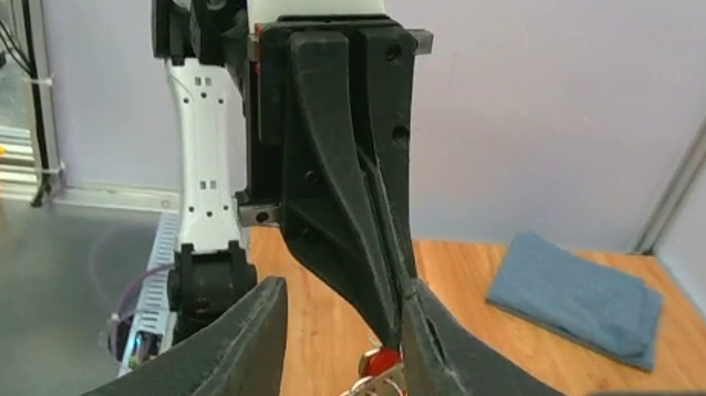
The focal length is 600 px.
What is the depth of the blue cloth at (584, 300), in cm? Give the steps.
True size ≈ 23.5 cm
Opposite edges: (503, 263), (656, 333)
Apparent size = sqrt((656 - 503)^2 + (333 - 263)^2) = 168 px
Distance = focal length * true size / apparent size = 600 * 23.5 / 168 = 83.9 cm
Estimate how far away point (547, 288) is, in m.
0.889
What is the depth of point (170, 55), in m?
0.583
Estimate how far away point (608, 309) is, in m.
0.871
